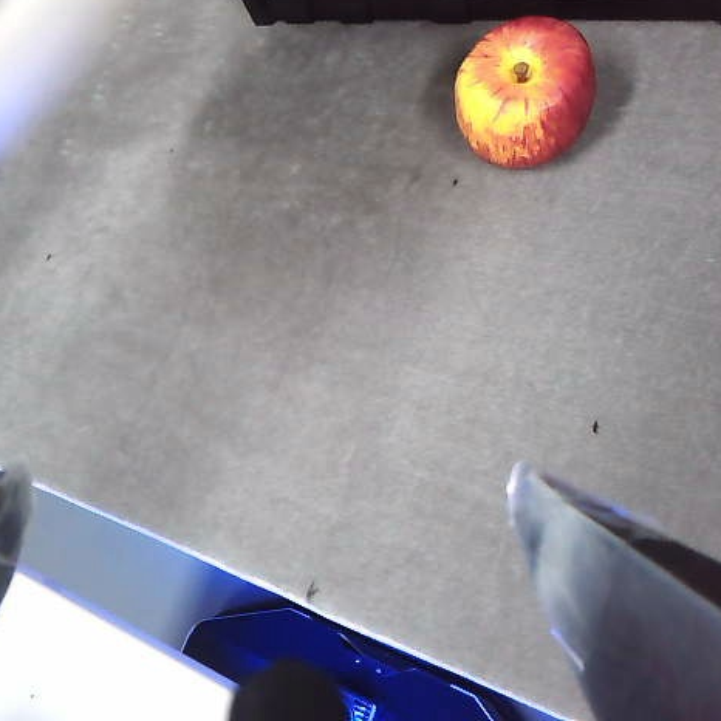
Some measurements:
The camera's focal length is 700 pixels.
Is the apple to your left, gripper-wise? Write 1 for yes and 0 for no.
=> 0
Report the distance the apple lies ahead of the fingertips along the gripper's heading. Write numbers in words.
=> twenty-five centimetres
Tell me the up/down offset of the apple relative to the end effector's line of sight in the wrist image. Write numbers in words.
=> up by seven centimetres
